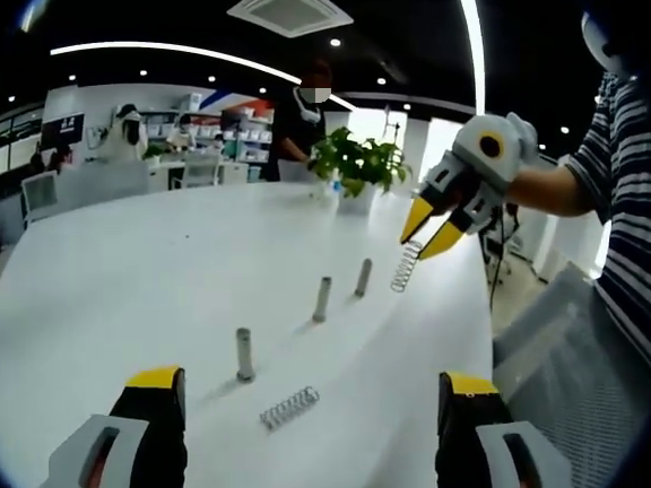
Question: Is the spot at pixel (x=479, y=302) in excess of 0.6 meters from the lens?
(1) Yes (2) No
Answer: (2)

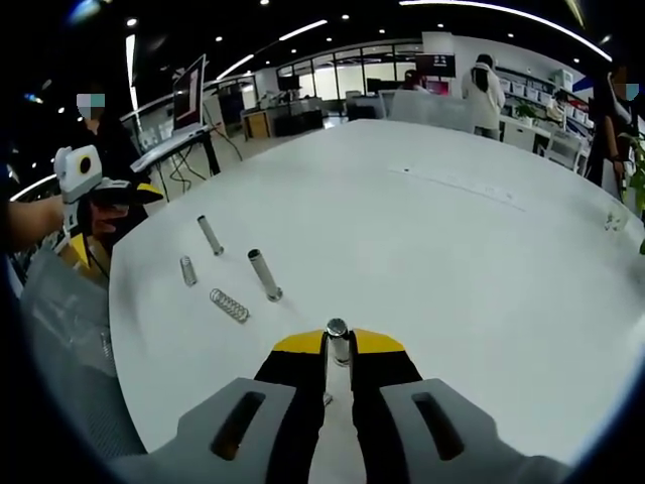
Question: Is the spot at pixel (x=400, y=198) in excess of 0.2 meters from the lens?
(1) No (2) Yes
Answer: (2)

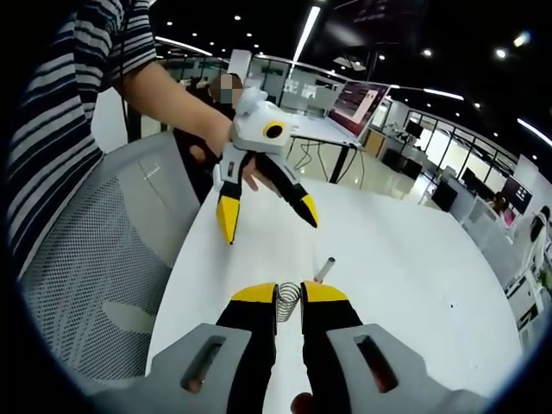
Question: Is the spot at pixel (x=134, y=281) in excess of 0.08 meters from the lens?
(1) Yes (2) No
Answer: (1)

